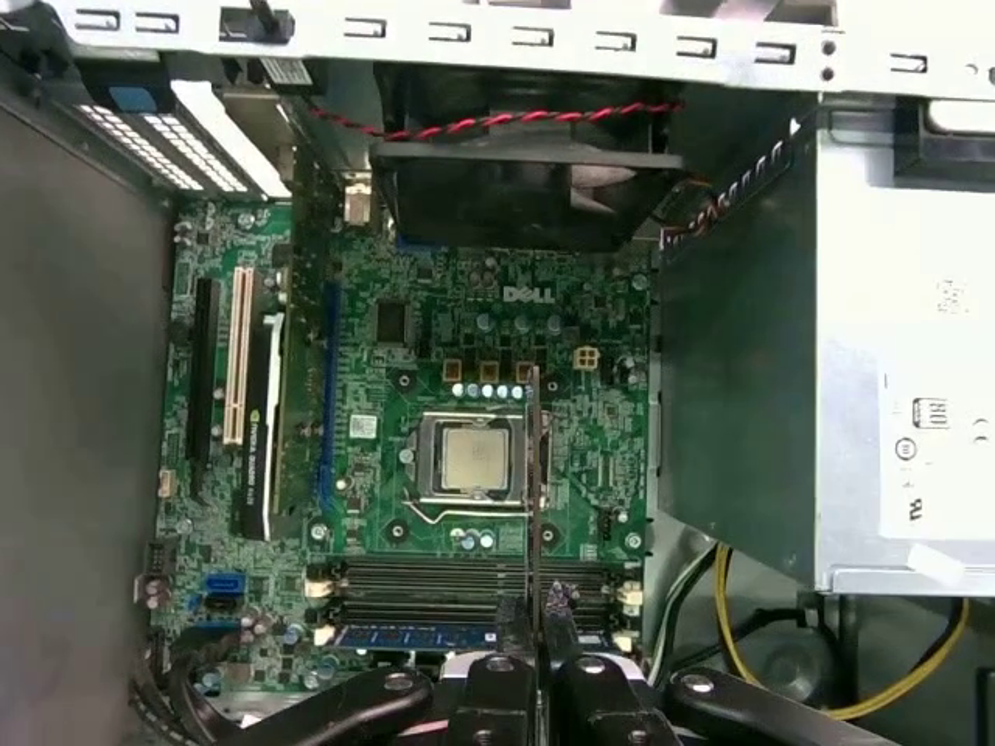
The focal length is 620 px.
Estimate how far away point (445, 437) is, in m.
0.307
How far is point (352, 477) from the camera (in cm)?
30.8
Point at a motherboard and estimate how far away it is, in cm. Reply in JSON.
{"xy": [353, 451], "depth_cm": 31.0}
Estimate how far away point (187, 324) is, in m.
0.308
